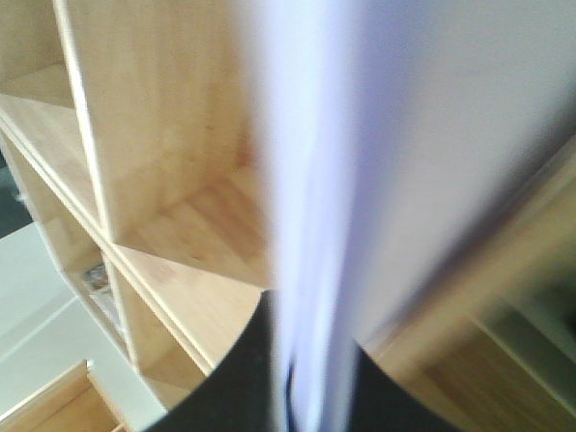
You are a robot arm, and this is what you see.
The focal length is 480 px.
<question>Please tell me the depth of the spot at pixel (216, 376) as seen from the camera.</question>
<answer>7.9 cm</answer>
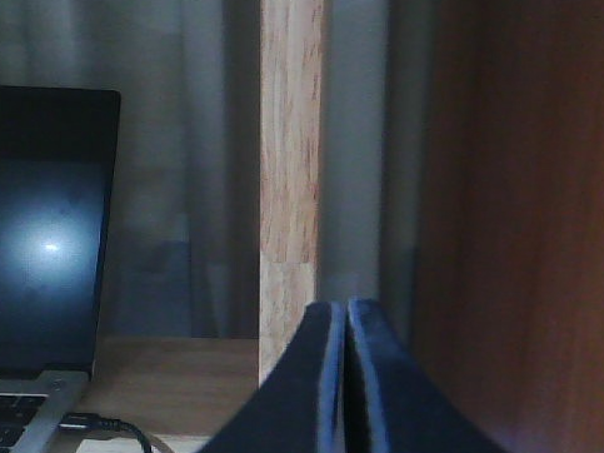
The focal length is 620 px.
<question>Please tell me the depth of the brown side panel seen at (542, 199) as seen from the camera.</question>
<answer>39.5 cm</answer>
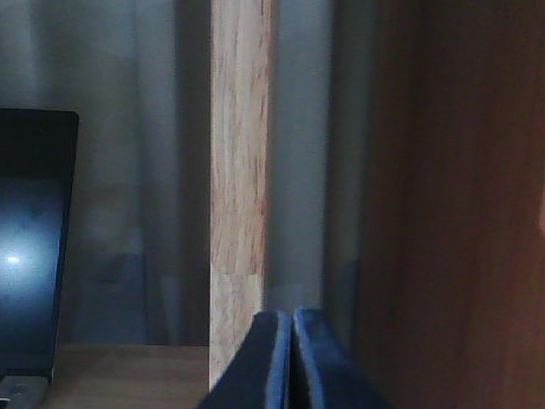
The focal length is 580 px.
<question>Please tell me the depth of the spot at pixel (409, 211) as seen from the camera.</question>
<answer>54.5 cm</answer>
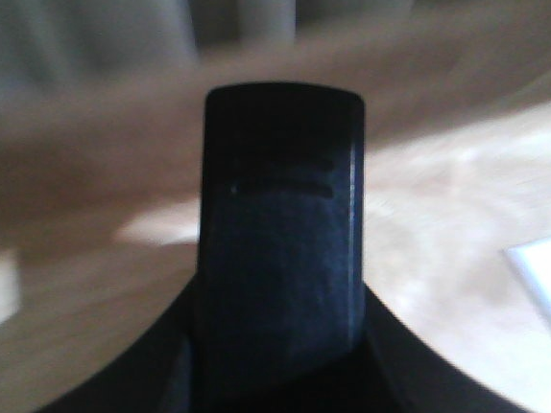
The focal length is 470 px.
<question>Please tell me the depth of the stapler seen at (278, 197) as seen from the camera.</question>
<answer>9.1 cm</answer>
